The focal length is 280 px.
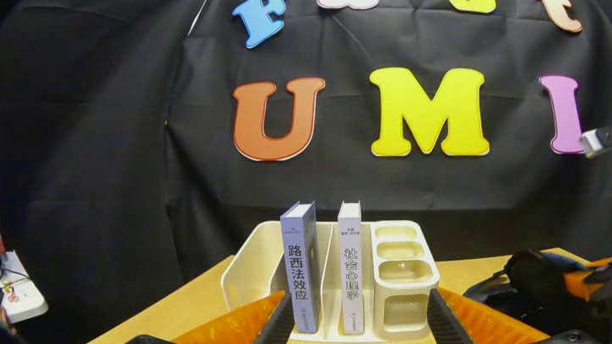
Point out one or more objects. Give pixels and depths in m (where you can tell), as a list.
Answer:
- white bookshelf [399, 273]: 0.380 m
- bag [530, 280]

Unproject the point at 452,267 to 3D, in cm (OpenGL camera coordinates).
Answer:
(37.2, -28.6, -57.6)

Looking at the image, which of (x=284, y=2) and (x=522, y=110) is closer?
(x=522, y=110)

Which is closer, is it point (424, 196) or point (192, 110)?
point (424, 196)

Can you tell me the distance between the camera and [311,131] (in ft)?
2.527

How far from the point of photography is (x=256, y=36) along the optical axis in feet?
2.775

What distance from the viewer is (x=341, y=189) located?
2.411 ft

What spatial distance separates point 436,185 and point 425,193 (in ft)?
0.141

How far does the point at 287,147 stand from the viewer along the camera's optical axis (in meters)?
0.782

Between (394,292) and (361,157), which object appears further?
(361,157)

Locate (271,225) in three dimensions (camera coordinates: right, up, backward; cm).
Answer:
(-7.7, -12.8, -56.0)

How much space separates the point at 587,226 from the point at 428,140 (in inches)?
22.65

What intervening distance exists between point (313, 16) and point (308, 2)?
90 mm

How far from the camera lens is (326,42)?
0.781 m

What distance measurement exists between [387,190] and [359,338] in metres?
0.466

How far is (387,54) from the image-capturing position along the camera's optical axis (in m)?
0.725

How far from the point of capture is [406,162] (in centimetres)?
69.6

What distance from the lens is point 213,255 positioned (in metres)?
0.853
